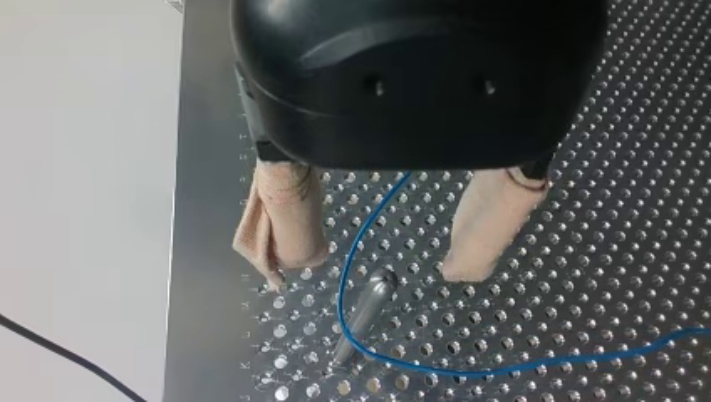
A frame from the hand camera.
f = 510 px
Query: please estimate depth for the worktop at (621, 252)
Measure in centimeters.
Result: About 41.5 centimeters
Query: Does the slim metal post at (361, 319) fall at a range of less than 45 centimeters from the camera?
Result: Yes
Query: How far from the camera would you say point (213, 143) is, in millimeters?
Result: About 405 millimeters
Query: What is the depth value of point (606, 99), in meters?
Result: About 0.492 meters
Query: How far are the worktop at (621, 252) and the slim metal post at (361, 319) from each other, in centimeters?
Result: About 27.5 centimeters
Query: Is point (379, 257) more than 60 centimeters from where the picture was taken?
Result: No
